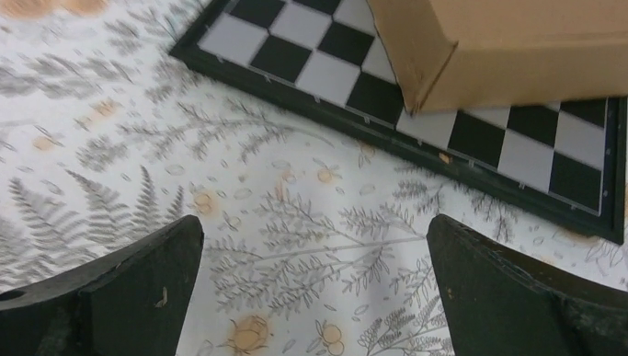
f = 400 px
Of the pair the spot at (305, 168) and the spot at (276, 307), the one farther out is the spot at (305, 168).
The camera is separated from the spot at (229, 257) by two hundred thirty millimetres.
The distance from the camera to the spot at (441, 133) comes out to two hundred sixty-three millimetres.
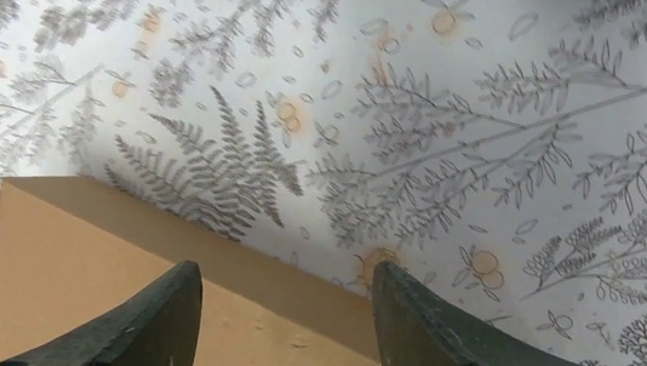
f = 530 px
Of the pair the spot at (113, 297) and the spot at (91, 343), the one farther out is the spot at (113, 297).
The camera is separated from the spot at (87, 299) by two hundred twenty-three millimetres.
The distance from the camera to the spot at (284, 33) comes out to two hundred forty-two millimetres.
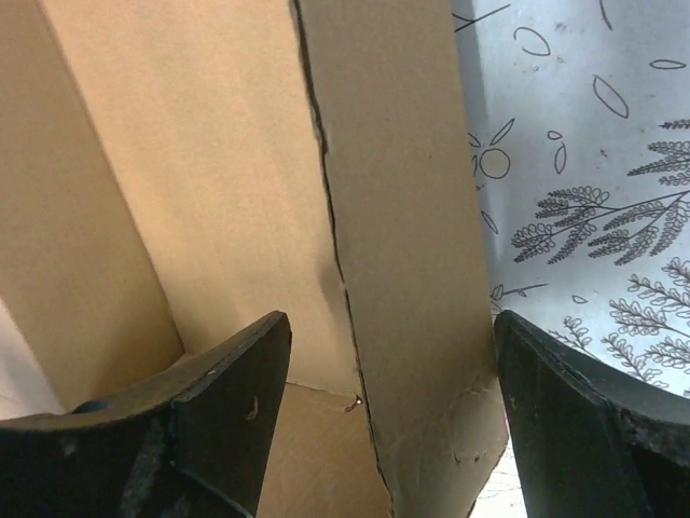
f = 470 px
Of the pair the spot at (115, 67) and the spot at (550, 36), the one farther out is the spot at (115, 67).
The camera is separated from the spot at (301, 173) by one hundred fifty-six millimetres.
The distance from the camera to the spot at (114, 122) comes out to one hundred ninety-six millimetres.
